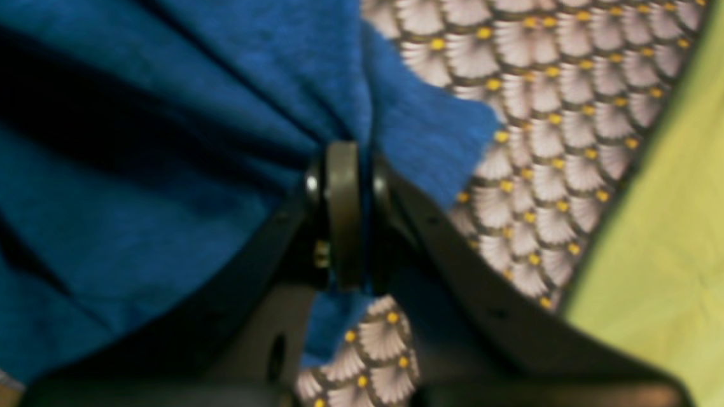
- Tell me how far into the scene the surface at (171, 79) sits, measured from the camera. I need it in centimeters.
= 12.6
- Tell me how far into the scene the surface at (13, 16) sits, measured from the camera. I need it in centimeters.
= 10.7
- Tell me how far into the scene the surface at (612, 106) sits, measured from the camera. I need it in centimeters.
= 22.8
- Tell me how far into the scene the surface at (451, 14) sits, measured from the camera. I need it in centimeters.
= 18.1
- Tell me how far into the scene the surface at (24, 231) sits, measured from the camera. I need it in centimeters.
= 13.6
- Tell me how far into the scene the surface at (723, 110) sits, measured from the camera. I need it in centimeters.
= 26.6
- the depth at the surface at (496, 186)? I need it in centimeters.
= 20.3
